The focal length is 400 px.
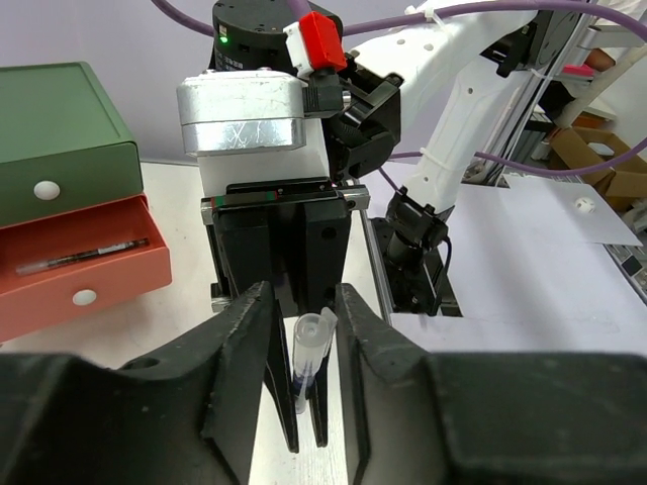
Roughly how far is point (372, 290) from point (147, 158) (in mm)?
532

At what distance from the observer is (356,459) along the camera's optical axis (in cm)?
7.5

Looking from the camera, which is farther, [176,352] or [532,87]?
[532,87]

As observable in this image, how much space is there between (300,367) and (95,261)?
0.408m

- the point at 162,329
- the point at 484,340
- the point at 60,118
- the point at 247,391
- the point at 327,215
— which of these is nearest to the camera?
the point at 247,391

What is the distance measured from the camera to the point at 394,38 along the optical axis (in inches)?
12.08

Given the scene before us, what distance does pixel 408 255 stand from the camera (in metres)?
0.622

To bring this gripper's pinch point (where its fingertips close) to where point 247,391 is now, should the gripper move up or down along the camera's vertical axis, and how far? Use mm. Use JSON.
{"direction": "down", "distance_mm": 22}

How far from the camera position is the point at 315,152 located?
0.179m

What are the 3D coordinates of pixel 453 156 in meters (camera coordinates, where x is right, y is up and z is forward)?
(0.170, 0.112, 0.490)

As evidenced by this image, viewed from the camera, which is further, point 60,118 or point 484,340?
point 484,340

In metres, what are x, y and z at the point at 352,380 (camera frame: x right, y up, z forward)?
(0.007, -0.027, 0.080)

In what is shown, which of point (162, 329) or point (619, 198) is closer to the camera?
point (162, 329)

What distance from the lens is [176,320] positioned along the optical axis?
52.3cm

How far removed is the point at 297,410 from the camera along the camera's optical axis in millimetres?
202

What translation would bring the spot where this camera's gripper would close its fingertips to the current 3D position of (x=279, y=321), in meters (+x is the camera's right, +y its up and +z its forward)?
(-0.012, -0.019, 0.041)

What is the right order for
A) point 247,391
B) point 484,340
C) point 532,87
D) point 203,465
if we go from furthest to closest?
point 532,87, point 484,340, point 247,391, point 203,465

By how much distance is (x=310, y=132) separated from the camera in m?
0.172

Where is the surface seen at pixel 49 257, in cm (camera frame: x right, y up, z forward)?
(-31.3, -1.3, 46.1)

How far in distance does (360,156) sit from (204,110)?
0.165 meters

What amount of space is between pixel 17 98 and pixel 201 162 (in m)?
0.404

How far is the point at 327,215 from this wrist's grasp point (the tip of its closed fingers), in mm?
42

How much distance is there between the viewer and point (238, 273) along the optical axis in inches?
7.11

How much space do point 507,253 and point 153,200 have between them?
0.642m

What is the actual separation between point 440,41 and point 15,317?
0.451 meters

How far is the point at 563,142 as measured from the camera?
2.372m

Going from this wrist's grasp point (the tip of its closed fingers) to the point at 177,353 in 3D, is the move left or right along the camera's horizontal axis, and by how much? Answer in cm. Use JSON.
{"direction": "left", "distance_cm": 2.3}
